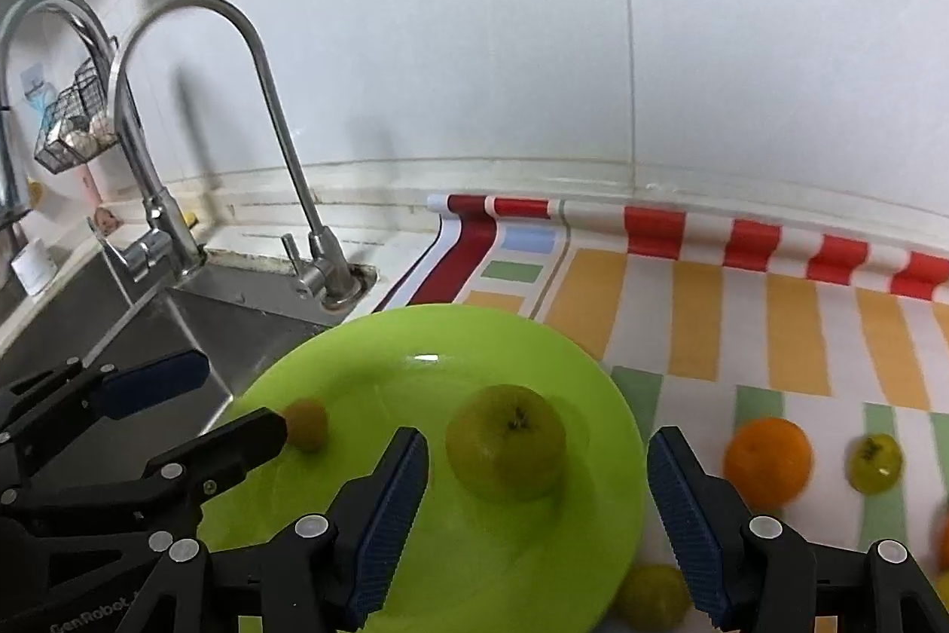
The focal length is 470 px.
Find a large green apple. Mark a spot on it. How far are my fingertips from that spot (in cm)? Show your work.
Where the fingertips would meet: at (541, 438), depth ≈ 12.9 cm
Large green apple: at (503, 436), depth ≈ 17.0 cm
Ahead = object depth − fingertip depth = 17.0 − 12.9 = 4.1 cm
Right of the fingertips ≈ -1.4 cm
Down from the fingertips ≈ 1.1 cm
Total distance = √(ahead² + right² + down²) = √(4.1² + (-1.4)² + 1.1²) = 4.5 cm
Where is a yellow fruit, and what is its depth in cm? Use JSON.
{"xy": [654, 596], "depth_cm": 13.7}
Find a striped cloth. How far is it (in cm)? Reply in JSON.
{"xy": [717, 324], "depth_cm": 26.9}
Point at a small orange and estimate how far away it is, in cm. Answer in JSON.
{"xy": [767, 460], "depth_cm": 16.4}
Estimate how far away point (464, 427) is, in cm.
17.4
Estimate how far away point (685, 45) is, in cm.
24.4
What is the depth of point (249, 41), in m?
0.22
